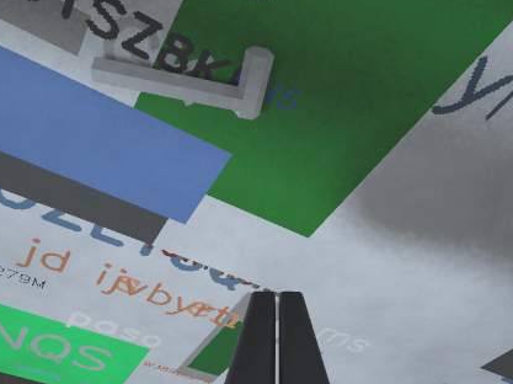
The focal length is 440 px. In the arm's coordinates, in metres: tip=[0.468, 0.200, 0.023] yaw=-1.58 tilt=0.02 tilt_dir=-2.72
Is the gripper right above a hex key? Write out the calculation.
Hex key: pixel (191, 87)
Going straight down, the gripper lands at: (275, 119)
Gap right in the image ~ -0.028 m
Gap up in the image ~ 0.019 m
Image right, in the arm's axes = (cos(yaw), sin(yaw)) = (cos(-1.58), sin(-1.58)) = (-0.009, -1.000)
Image up, in the arm's axes = (-sin(yaw), cos(yaw)) = (1.000, -0.009)
Move = gap right * image right + gap up * image up = -0.028 * (-0.009, -1.000) + 0.019 * (1.000, -0.009) = (0.019, 0.028) m
Target = tip + move = (0.468, 0.200) + (0.019, 0.028) = (0.487, 0.228) m
Distance to move = sqrt(0.019**2 + 0.028**2) = 0.034 m
Lined up (within 0.02 m)? 0.034 >= 0.02, so no
